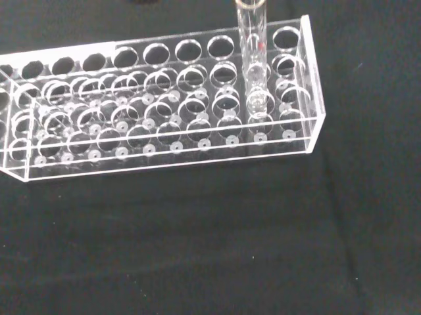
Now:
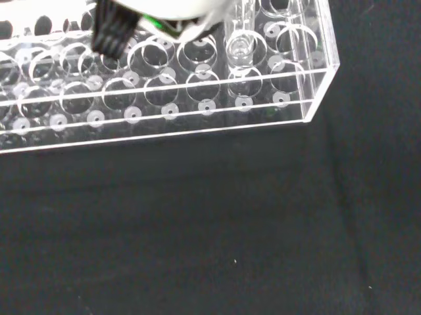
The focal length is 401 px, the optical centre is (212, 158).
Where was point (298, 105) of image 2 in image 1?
[302, 140]
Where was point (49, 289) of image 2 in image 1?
[114, 276]
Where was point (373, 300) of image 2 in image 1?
[359, 289]
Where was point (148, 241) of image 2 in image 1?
[188, 241]
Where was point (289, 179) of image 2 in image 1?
[294, 196]
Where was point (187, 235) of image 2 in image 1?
[216, 237]
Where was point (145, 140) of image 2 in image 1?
[185, 166]
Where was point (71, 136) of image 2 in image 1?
[130, 163]
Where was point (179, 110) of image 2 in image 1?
[211, 144]
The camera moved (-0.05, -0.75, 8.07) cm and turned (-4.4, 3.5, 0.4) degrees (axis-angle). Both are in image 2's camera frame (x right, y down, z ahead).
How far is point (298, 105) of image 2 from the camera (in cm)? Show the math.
In image 1: (302, 140)
Lens distortion: small
Without the rotation = (302, 140) rotated by (4.4, -3.5, -0.4) degrees = (277, 109)
Shift in x = 277 - 298 = -21 px
Pixels from centre = 277 - 212 = 65 px
Depth = (focal length * move right - pixels from centre * move ahead) / shift = (401 * (-0.05) - 65 * 8.07) / (-21) = (-20.05 - 524.55) / (-21) = -544.6 / (-21) = 25.9 cm
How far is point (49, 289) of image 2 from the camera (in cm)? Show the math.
In image 1: (114, 276)
Lens distortion: small
Without the rotation = (114, 276) rotated by (4.4, -3.5, -0.4) degrees = (91, 246)
Shift in y = 246 - 289 = -43 px
Pixels from centre = 246 - 158 = 88 px
Depth = (focal length * move down - pixels from centre * move ahead) / shift = (401 * (-0.75) - 88 * 8.07) / (-43) = (-300.75 - 710.16) / (-43) = -1010.91 / (-43) = 23.5 cm
